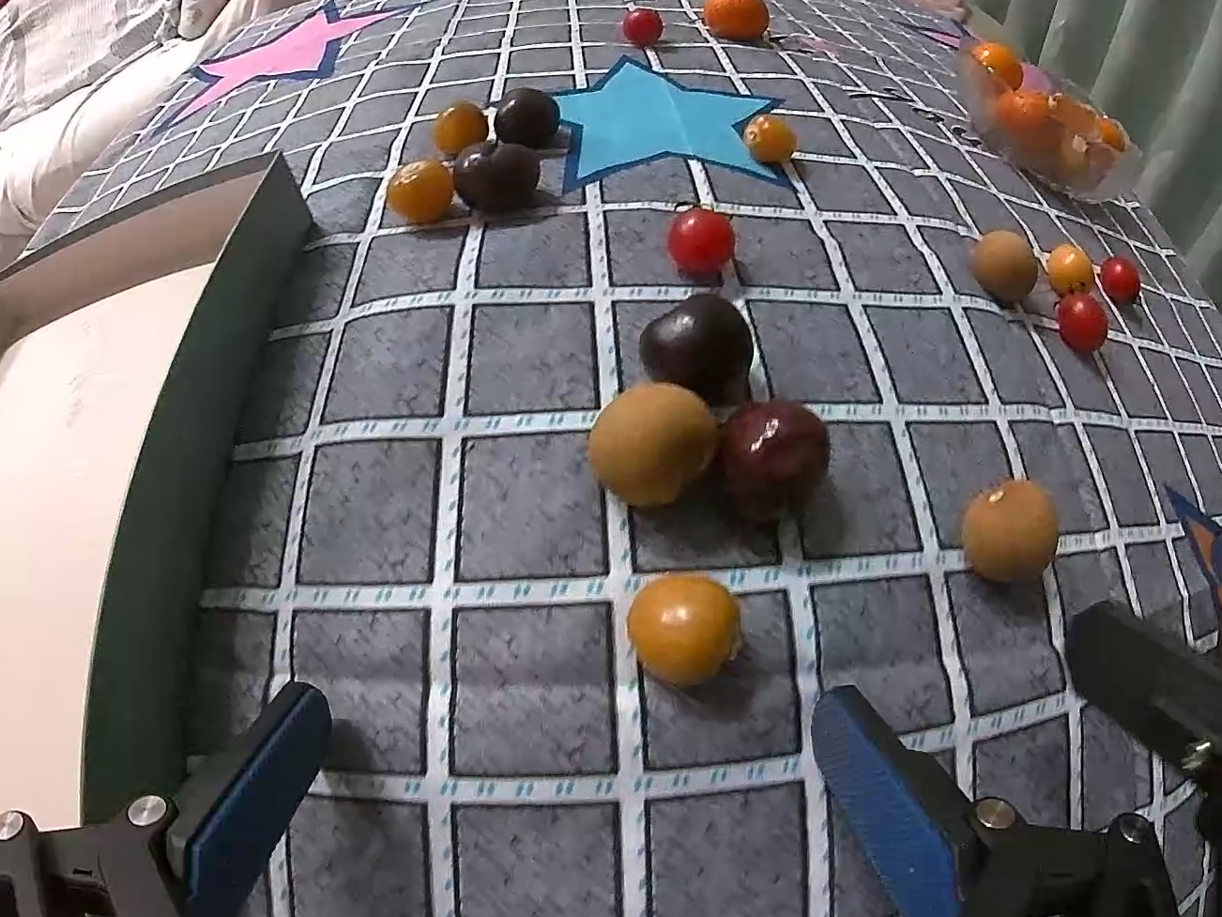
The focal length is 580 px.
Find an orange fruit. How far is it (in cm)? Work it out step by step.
Location: (683, 628)
Edges: (678, 573), (689, 687)
Span in the image = sqrt((689 - 678)**2 + (687 - 573)**2) = 115 px
Actual span ~ 2.2 cm
Distance = focal length * actual span / span in the image = 580 * 2.2 / 115 = 11.1 cm
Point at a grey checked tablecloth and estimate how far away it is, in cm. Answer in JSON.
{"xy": [524, 864], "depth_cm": 10.3}
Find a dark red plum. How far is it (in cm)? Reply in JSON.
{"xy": [775, 458], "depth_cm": 11.3}
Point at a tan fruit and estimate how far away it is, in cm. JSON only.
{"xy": [650, 440], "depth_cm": 11.4}
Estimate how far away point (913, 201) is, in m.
0.176
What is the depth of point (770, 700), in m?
0.113
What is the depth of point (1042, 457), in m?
0.131
